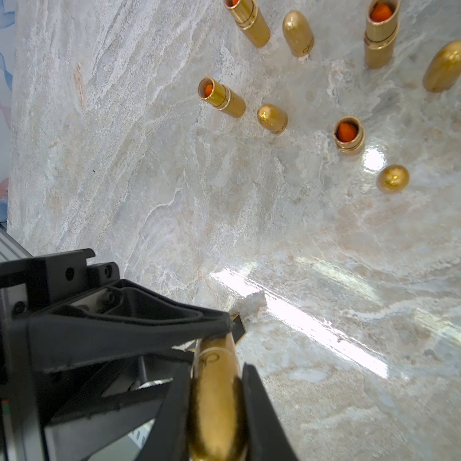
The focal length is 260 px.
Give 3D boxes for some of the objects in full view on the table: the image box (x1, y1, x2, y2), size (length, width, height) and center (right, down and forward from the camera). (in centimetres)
1. gold lipstick cap: [283, 10, 315, 58]; [1.7, 1.6, 3.7]; [5.6, -14.4, 20.8] cm
2. gold lipstick cap: [257, 104, 288, 134]; [1.6, 1.6, 3.7]; [3.9, -8.8, 22.4] cm

